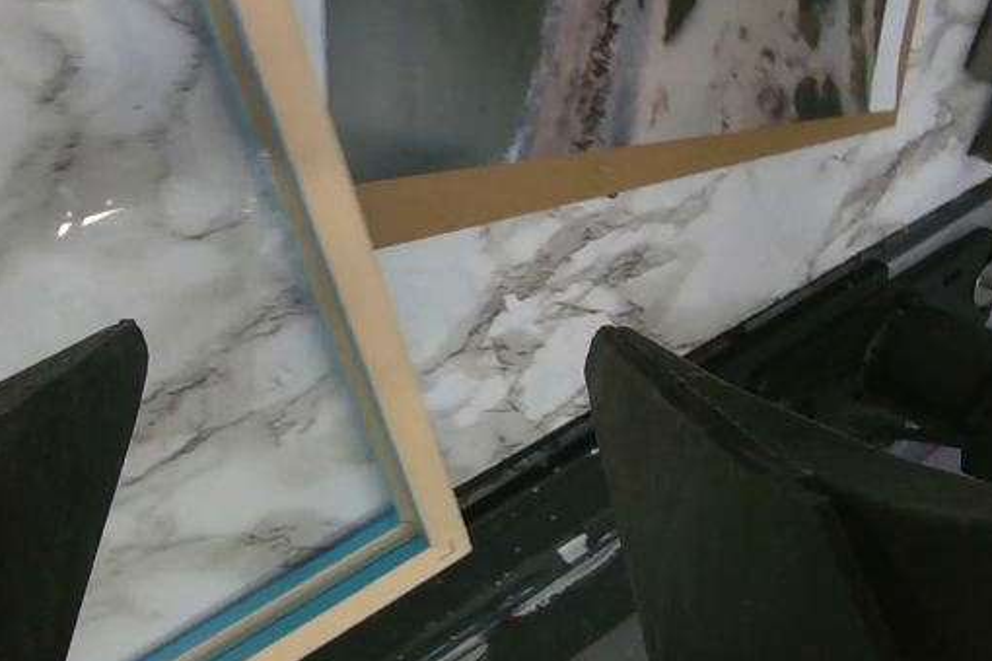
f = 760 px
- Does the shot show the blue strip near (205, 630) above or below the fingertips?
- below
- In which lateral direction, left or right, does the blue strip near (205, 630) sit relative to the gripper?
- left
